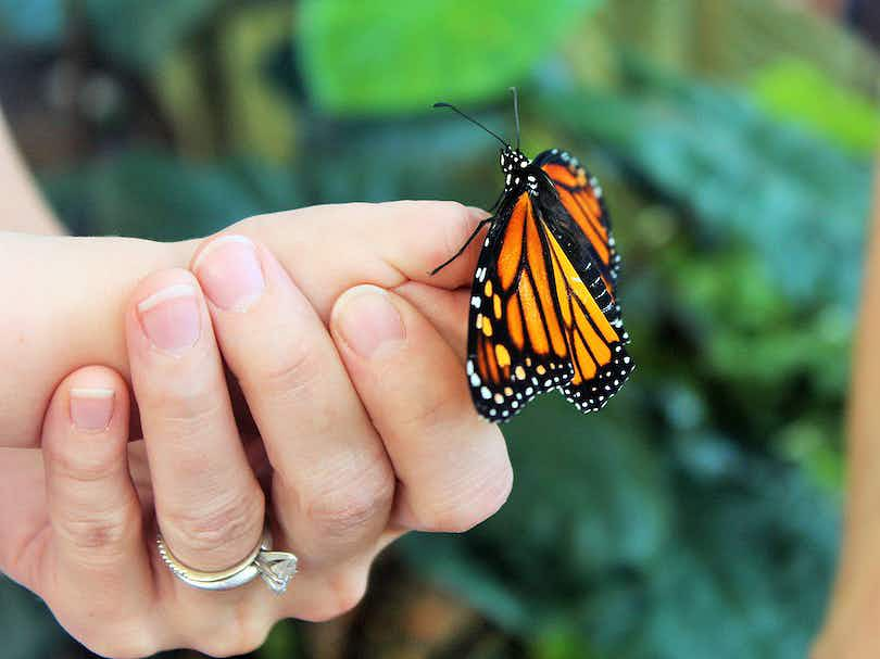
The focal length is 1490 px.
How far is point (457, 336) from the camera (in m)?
0.288
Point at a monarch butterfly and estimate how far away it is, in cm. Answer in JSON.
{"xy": [545, 290], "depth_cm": 25.6}
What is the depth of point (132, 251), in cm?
28.6
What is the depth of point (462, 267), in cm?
28.3
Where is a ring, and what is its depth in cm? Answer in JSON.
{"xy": [238, 572], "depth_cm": 30.9}
